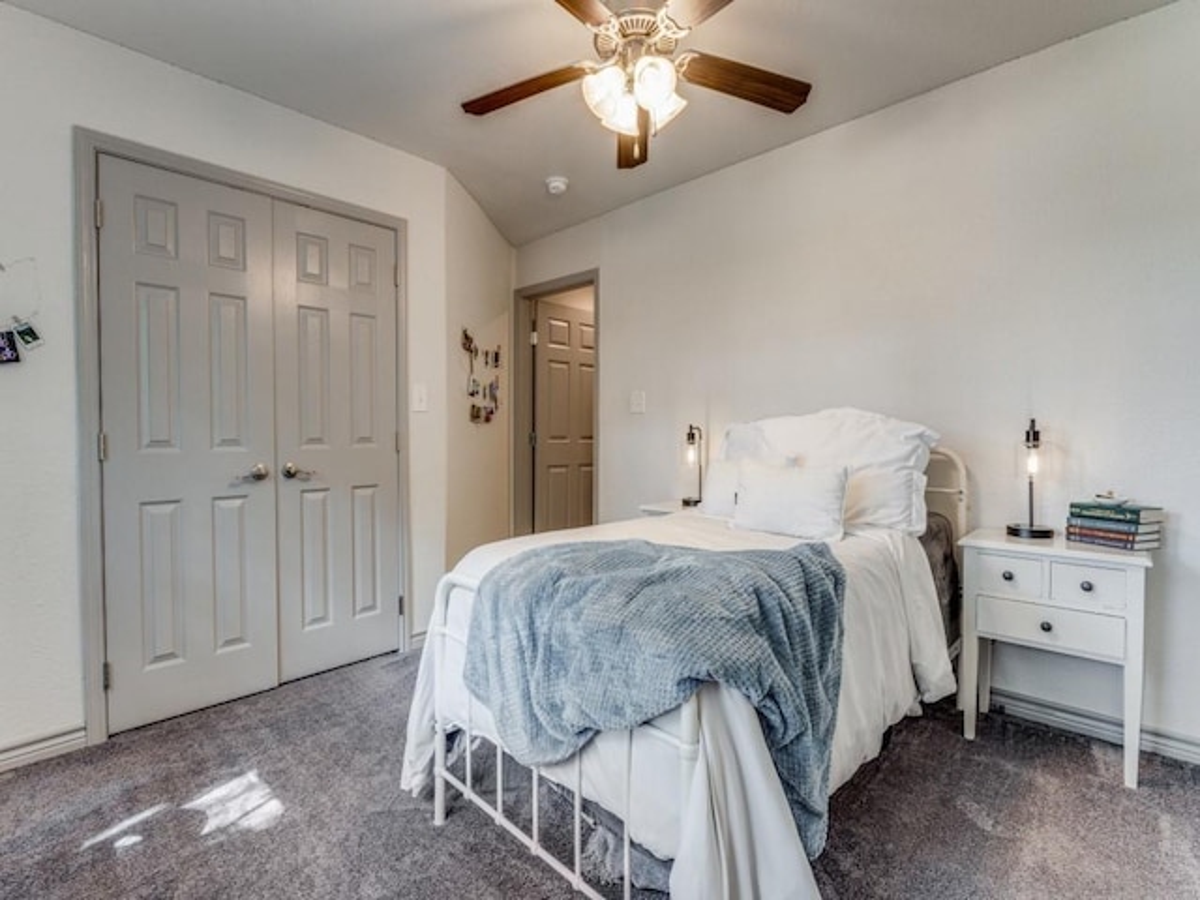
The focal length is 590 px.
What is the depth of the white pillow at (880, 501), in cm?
227.7
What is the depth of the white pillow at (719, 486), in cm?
268.8
